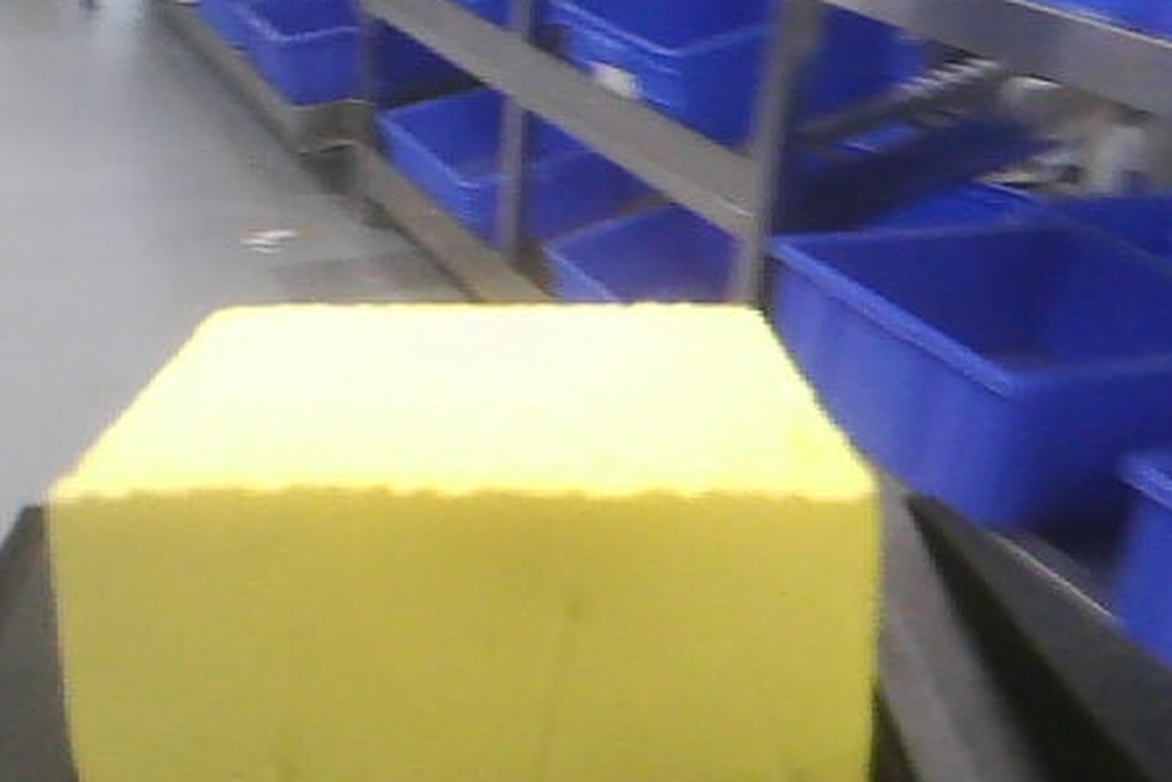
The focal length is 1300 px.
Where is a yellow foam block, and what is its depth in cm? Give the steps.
Pixel: (467, 625)
Edge pixels: (56, 608), (875, 608)
Size in pixels = 875 - 56 = 819 px
Physical size ~ 4.9 cm
Depth = focal length * physical size / size in pixels = 1300 * 4.9 / 819 = 7.8 cm
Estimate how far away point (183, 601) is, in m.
0.077
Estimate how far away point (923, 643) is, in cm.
9.2
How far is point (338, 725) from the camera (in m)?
0.079
